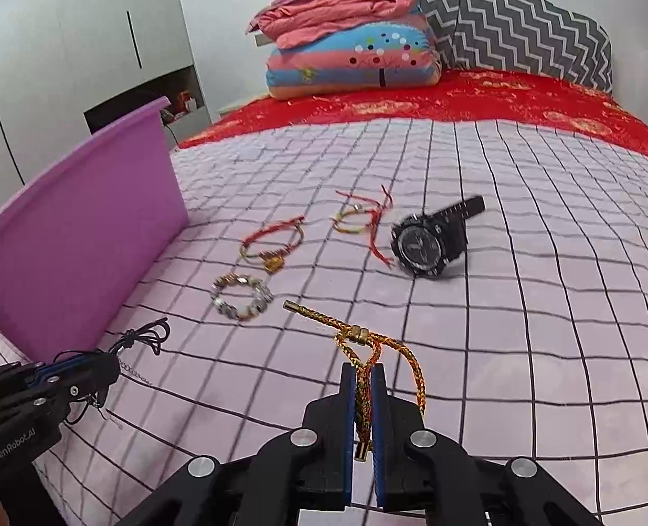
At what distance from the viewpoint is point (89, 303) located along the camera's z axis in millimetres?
280

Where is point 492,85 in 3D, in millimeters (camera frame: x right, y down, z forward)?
(656, -760, 1050)

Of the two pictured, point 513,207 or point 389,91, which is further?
point 389,91

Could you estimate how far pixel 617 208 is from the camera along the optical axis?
29.8 cm

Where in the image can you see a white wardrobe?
(43, 48)

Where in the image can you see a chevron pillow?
[515,27]

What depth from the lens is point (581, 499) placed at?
10.1 centimetres

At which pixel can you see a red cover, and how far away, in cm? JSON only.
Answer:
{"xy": [515, 96], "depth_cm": 87.7}

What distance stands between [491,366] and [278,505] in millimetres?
188

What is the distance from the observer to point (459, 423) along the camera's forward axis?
0.545 ft

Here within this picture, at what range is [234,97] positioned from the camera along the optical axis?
218.2 centimetres

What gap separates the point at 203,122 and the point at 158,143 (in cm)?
227.0

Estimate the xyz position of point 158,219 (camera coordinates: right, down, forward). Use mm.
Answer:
(-220, -62, 386)

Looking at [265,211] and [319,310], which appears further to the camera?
[265,211]

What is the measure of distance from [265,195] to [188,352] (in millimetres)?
270

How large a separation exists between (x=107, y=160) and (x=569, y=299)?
0.473 metres

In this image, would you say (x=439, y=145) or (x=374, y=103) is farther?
(x=374, y=103)

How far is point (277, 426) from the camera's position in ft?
0.624

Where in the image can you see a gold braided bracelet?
(359, 342)

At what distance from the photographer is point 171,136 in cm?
201.2

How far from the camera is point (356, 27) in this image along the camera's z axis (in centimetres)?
92.5
